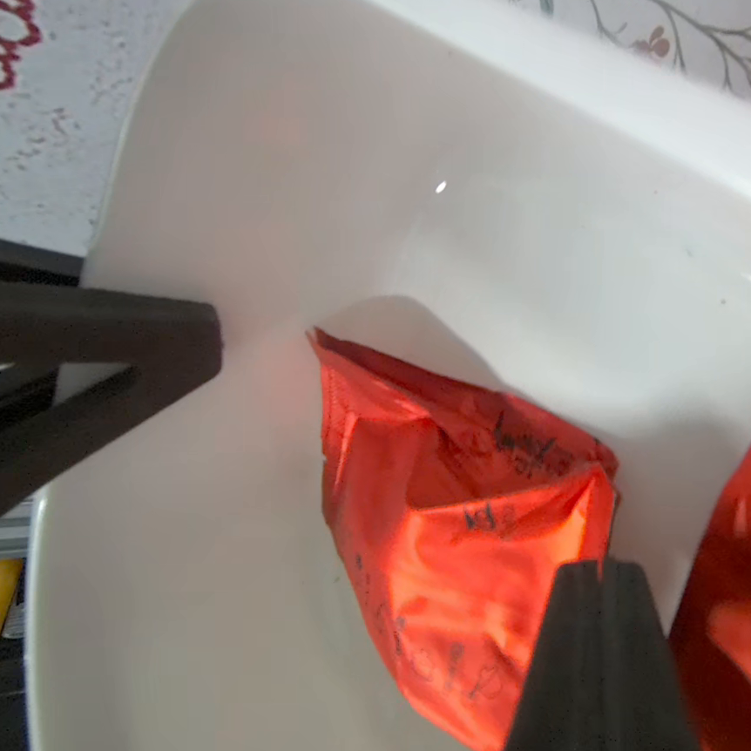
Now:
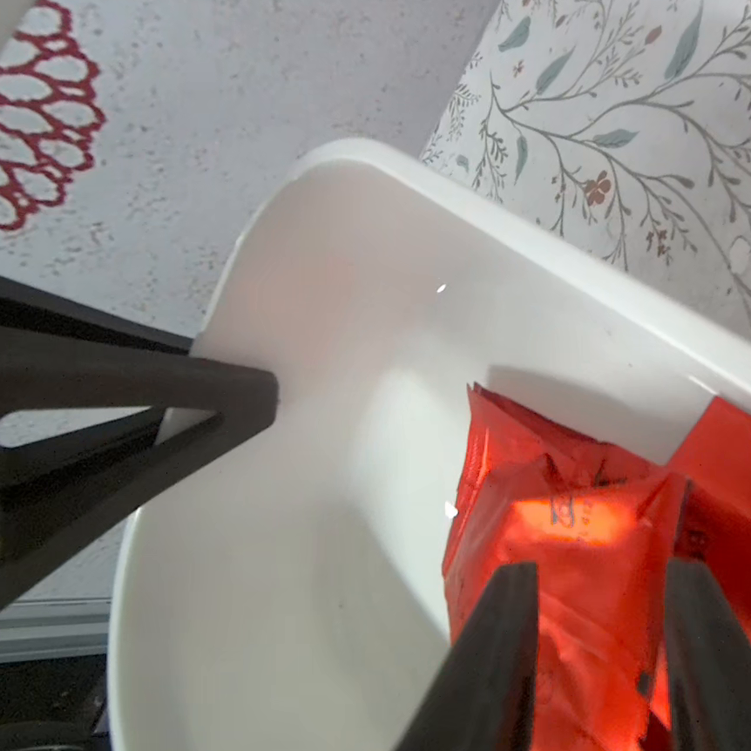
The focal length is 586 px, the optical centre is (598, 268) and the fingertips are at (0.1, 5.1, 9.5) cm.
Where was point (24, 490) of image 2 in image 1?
out of view
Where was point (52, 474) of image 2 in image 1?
out of view
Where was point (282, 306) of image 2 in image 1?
[206, 206]
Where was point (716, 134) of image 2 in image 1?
out of view
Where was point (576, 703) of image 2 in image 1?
out of view
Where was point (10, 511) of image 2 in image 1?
out of view
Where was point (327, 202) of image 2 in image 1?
[247, 32]
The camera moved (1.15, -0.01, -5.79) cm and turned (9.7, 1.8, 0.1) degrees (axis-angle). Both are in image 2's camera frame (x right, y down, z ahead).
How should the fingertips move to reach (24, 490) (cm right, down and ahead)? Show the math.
Same point in image 1: out of view, so can't triangulate
Depth by eye ≈ 14.5 cm
Right of the camera ≈ -14.3 cm
Down from the camera ≈ 5.2 cm
Offset = (right, down, depth) - fingertips = (-14.3, 5.2, 14.5) - (0.1, 5.1, 9.5) = (-14.4, 0.1, 5.0) cm
Would the fingertips close on that exact spot? no
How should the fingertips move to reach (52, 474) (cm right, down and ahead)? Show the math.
Same point in image 1: out of view, so can't triangulate
Depth by eye ≈ 15.1 cm
Right of the camera ≈ -14.1 cm
Down from the camera ≈ 5.0 cm
Offset = (right, down, depth) - fingertips = (-14.1, 5.0, 15.1) - (0.1, 5.1, 9.5) = (-14.2, -0.1, 5.6) cm
Would the fingertips close on that exact spot? no
